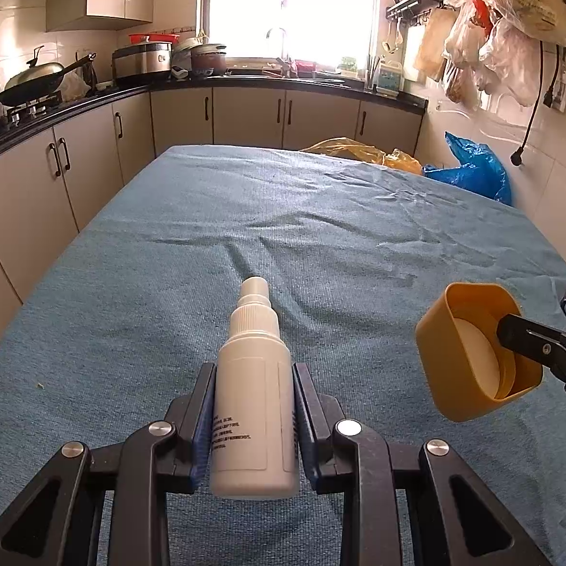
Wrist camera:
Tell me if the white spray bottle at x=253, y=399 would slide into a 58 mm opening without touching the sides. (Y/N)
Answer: Y
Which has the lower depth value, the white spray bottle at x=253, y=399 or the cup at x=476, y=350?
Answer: white spray bottle
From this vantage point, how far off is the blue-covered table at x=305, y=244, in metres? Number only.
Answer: 0.245
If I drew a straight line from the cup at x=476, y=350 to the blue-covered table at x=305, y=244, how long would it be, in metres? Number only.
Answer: 0.161
